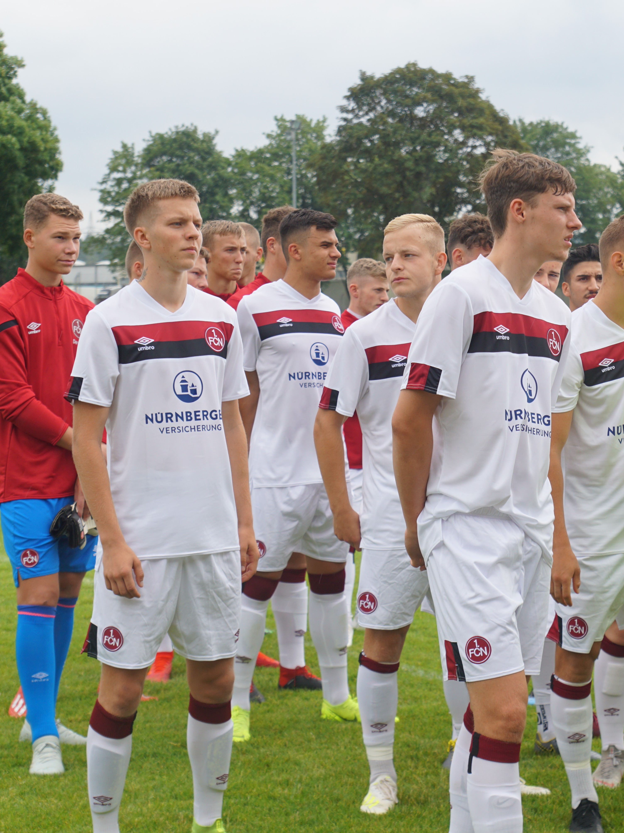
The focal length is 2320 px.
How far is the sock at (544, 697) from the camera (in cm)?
765.0
